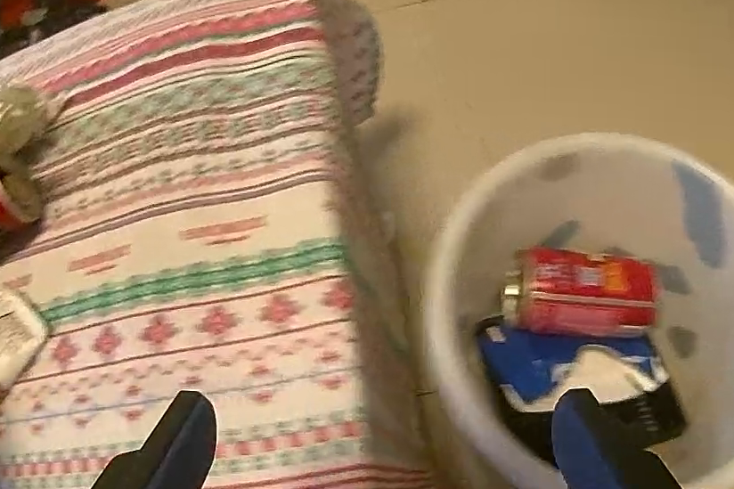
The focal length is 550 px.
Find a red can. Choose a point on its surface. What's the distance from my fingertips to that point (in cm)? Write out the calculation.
Where the fingertips would meet: at (390, 407), depth: about 12.9 cm
Red can: at (562, 294), depth: about 29.8 cm
Forward = object depth - fingertip depth = 29.8 - 12.9 = 16.9 cm
Right of the fingertips: about 9.8 cm
Down from the fingertips: about -1.5 cm
Total distance = sqrt(forward^2 + right^2 + down^2) = sqrt(16.9^2 + 9.8^2 + (-1.5)^2) = 19.6 cm
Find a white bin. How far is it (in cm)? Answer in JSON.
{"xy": [730, 334], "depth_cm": 27.1}
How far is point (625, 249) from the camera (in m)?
0.330
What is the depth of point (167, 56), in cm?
32.1
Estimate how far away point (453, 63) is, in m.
0.725
